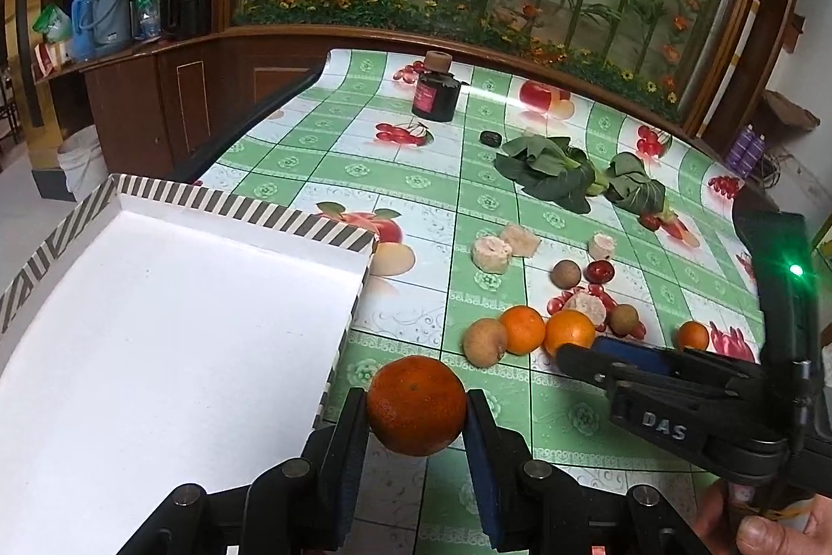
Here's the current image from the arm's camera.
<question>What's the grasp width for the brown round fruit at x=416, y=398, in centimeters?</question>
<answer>3.1 cm</answer>
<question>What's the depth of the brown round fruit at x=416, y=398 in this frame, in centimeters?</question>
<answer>10.7 cm</answer>
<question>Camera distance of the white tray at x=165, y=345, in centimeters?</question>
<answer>17.4 cm</answer>
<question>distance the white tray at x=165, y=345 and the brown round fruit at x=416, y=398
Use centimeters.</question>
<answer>15.8 cm</answer>
